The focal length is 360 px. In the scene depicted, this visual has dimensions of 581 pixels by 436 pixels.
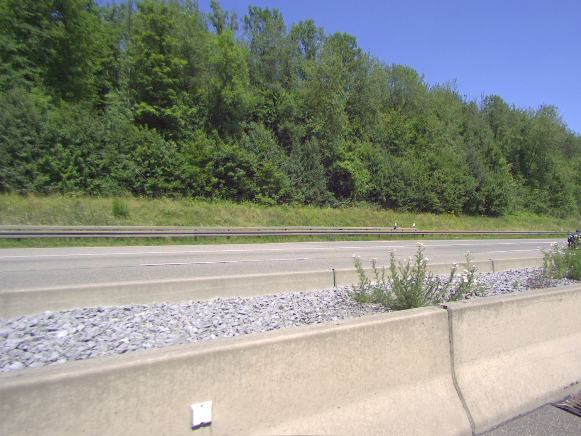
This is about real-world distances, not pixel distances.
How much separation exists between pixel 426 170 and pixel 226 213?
28084 mm

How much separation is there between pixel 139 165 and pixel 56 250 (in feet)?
42.1

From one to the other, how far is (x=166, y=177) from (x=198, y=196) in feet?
8.66

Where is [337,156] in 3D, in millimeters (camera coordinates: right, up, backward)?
(4764, 5995, -35971)

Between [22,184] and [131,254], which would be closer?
[131,254]

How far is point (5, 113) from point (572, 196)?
8497 cm

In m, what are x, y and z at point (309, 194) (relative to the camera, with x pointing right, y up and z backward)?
(1.75, 2.10, -32.76)

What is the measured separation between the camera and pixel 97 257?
11934 millimetres

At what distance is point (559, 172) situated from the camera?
192ft

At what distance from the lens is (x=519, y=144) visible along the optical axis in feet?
205

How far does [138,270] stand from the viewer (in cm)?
925

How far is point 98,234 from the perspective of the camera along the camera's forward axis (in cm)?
1829

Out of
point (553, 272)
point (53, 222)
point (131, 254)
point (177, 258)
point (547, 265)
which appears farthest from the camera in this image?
point (53, 222)

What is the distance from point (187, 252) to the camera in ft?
45.2

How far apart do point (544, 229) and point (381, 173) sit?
73.4 ft

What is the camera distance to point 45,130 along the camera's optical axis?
23106 millimetres

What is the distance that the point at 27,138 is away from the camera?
23.0 meters

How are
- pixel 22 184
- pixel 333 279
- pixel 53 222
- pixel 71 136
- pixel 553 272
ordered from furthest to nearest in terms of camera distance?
pixel 71 136 > pixel 22 184 > pixel 53 222 > pixel 553 272 > pixel 333 279

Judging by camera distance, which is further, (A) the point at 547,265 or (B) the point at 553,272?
(A) the point at 547,265

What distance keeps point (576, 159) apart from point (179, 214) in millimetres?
83617

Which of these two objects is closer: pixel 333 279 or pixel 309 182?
pixel 333 279

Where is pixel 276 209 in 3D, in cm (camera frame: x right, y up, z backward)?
(-107, 63, -2867)

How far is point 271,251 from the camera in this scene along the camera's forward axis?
14664 millimetres
